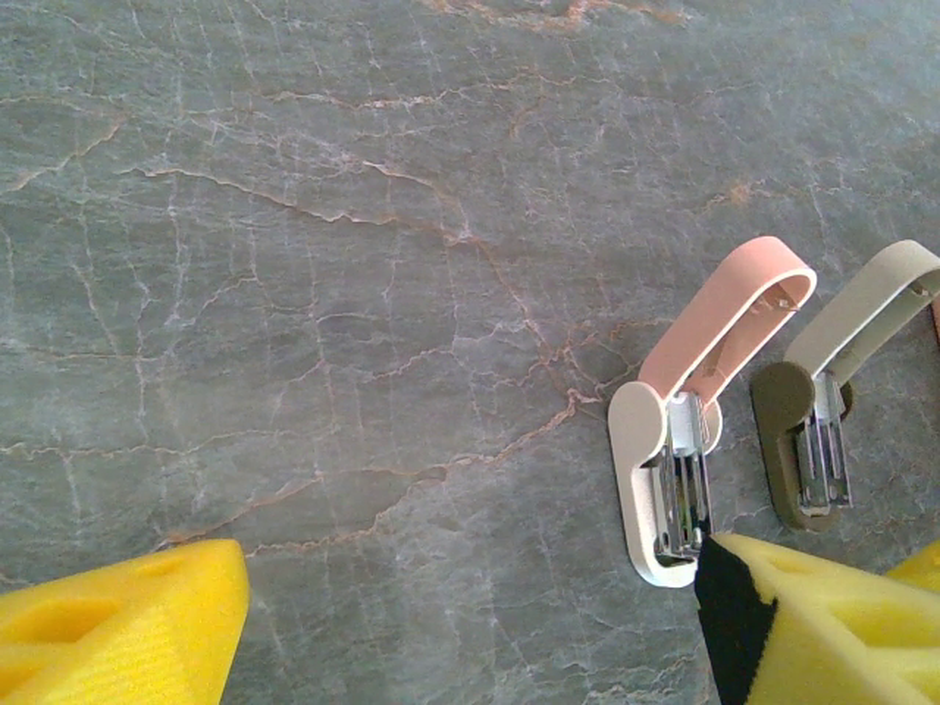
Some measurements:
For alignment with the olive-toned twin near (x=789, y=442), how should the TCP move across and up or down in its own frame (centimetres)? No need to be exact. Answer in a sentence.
Move the gripper 12 cm to the right and 6 cm down.

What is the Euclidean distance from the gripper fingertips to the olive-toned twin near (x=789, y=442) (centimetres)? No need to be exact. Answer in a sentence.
I'd put it at 18 cm.

